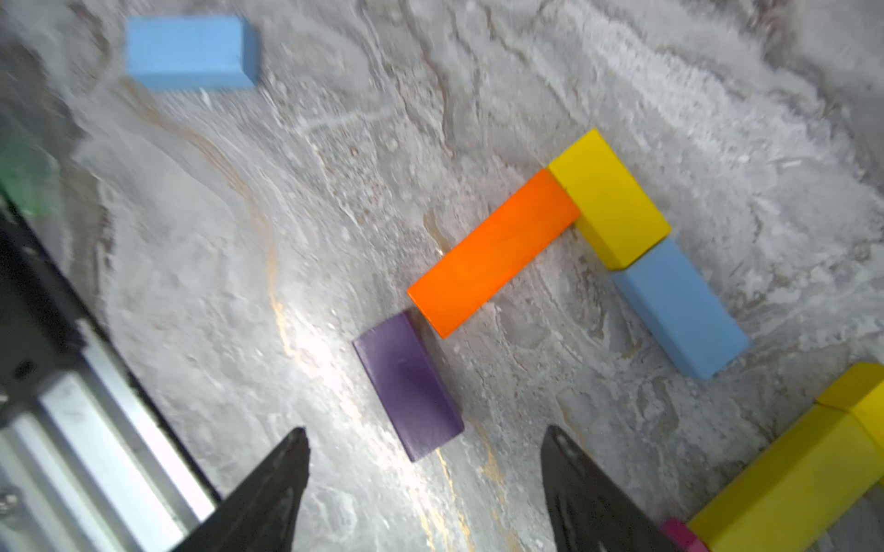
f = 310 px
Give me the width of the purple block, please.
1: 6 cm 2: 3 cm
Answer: 2: 3 cm
